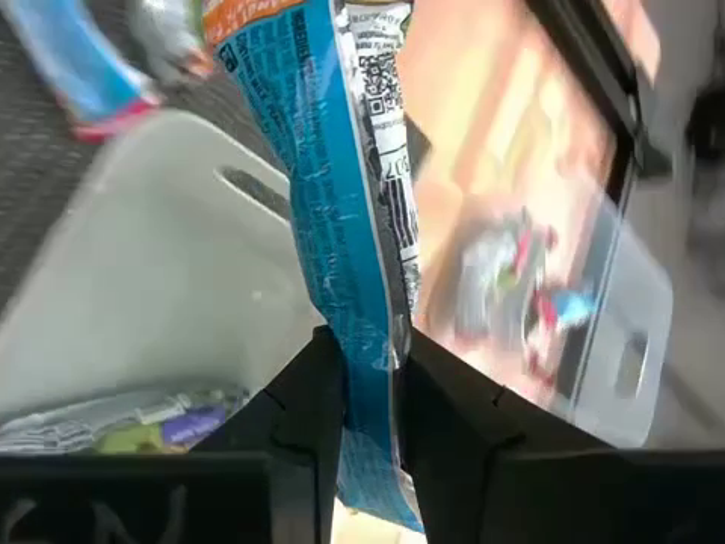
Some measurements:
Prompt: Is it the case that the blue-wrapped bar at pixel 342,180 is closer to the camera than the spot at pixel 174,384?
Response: Yep.

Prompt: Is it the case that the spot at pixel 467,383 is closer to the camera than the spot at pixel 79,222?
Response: Yep.

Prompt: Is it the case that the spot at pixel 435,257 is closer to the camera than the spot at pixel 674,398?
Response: Yep.

